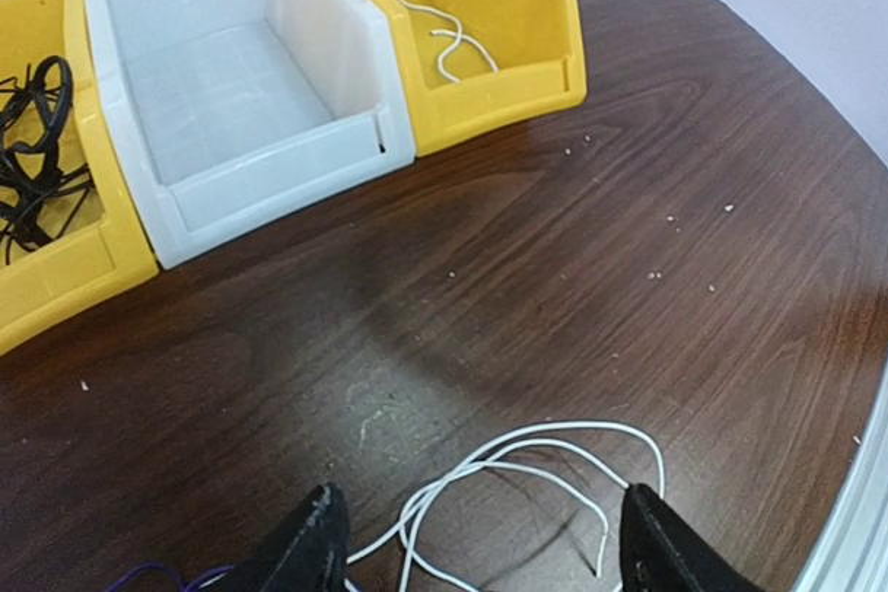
Give the depth of the white plastic bin @ (248, 67) relative to the camera. Report lengths in centimeters.
25.6 cm
Give the depth of the yellow plastic bin @ (530, 29) relative to the camera. Report lengths in centimeters.
27.6 cm
The gripper must shift which way to line up with the white plastic bin @ (248, 67), left or right?
left
In the wrist camera image, what side-to-side and up-down translation aligns the tool tip with the yellow plastic bin @ (530, 29)? Report lengths in centimeters.
right by 2.7 cm, up by 9.9 cm
